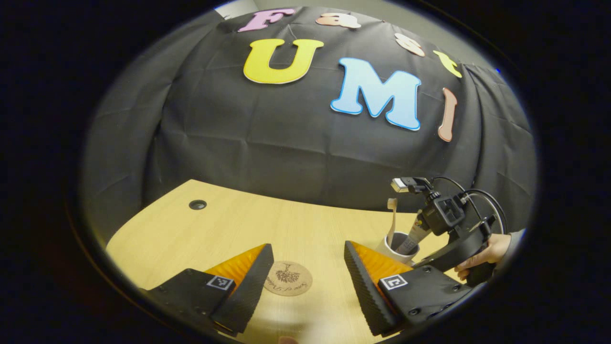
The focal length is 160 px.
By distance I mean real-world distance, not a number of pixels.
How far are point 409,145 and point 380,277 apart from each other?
28.70 inches

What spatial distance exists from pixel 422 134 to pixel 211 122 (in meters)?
1.039

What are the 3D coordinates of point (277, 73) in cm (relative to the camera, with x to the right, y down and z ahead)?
(-13.7, -53.1, 54.0)

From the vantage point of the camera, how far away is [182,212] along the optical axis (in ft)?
1.146

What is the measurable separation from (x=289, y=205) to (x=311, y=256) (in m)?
0.279

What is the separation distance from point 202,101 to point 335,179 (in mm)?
804

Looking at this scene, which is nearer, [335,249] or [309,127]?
[335,249]

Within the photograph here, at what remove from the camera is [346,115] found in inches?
23.08

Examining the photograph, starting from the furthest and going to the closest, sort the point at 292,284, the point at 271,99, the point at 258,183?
the point at 258,183 → the point at 271,99 → the point at 292,284

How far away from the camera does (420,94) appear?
19.18 inches

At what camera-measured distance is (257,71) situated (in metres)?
0.531

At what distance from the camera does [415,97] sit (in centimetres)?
51.4

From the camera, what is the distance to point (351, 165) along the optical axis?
0.642m

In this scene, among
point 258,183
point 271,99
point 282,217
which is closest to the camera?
point 282,217

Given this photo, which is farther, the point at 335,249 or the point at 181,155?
the point at 181,155

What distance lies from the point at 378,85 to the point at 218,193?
878 millimetres

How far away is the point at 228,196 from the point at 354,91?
0.721 m

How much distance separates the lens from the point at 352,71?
52.0 centimetres

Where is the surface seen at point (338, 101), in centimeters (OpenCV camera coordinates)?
(13.2, -35.9, 57.1)

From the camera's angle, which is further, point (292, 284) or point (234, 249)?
point (234, 249)

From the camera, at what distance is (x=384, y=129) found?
0.597 m

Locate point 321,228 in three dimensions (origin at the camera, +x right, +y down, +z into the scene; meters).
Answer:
(0.042, 0.190, 0.458)

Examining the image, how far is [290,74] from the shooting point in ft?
1.783
